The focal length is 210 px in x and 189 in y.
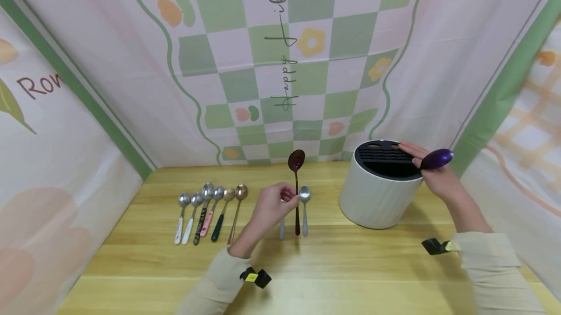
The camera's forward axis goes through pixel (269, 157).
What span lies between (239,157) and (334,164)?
1.092 feet

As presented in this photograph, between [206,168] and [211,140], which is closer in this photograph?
[211,140]

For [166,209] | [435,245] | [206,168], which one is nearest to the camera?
[435,245]

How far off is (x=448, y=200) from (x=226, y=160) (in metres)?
0.622

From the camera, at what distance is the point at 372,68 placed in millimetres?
489

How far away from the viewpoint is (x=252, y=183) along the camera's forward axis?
2.234 feet

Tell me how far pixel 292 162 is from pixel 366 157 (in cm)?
17.1

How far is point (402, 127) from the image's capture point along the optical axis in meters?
0.631

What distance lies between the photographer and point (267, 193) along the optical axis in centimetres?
40.8

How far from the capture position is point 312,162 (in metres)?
0.733

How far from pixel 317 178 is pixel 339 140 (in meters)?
0.152

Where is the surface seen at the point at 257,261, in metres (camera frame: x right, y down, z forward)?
(-0.028, 0.270, 0.488)

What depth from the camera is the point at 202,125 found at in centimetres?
61.1

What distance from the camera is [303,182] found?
651mm

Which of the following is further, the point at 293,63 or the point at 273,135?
the point at 273,135

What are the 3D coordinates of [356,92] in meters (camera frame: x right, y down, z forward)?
(0.217, -0.182, 0.527)

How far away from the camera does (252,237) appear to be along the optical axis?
0.379 meters

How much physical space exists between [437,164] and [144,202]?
2.549 feet

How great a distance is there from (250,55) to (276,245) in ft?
1.644

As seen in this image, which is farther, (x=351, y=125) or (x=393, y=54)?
(x=351, y=125)

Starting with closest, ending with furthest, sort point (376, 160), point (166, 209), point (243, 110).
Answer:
1. point (376, 160)
2. point (243, 110)
3. point (166, 209)

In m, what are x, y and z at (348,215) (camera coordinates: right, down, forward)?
(0.207, 0.170, 0.552)

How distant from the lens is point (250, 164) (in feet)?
2.522
